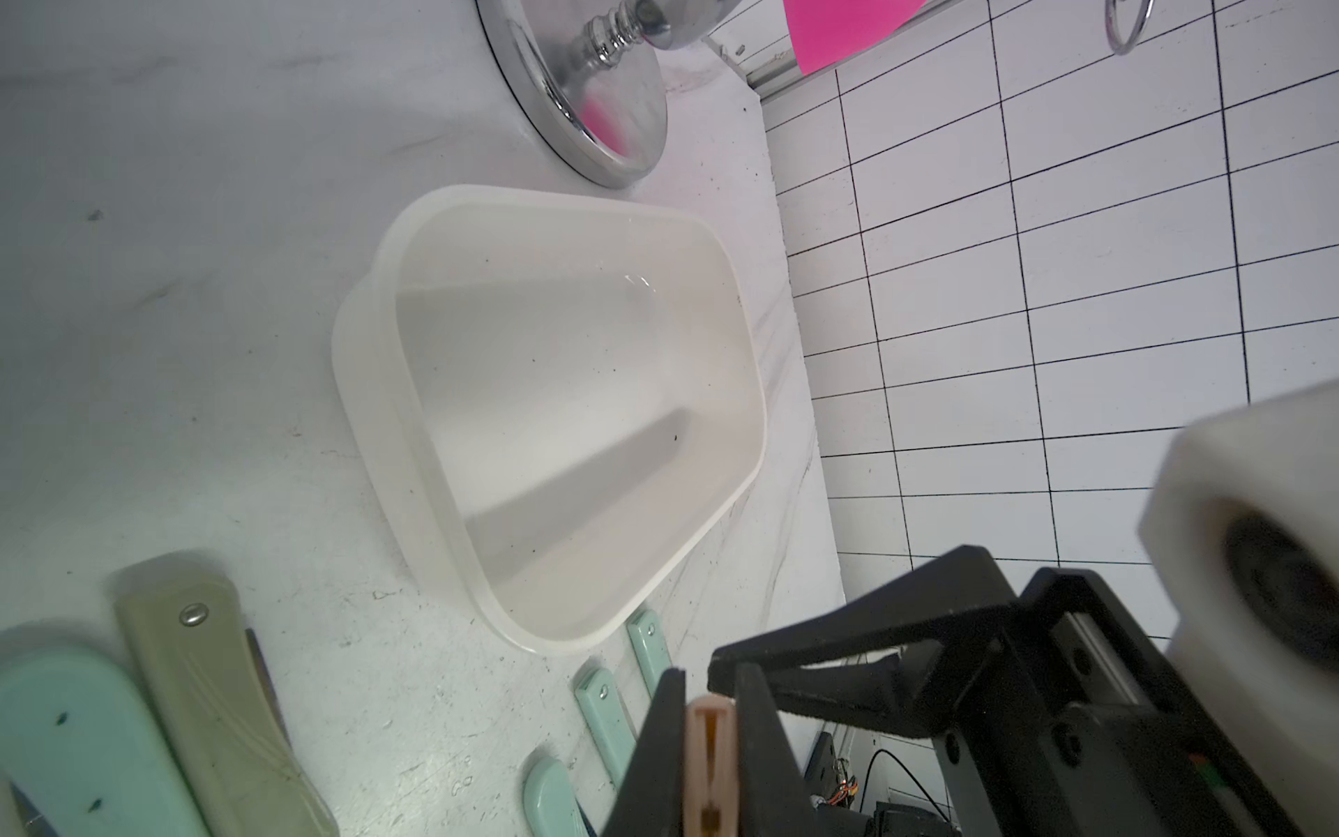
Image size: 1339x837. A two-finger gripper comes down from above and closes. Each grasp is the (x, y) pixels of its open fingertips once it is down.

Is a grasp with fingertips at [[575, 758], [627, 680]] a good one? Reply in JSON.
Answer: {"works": true}

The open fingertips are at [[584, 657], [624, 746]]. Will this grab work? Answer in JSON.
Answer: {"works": true}

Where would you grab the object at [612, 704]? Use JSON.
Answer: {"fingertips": [[580, 739], [619, 689]]}

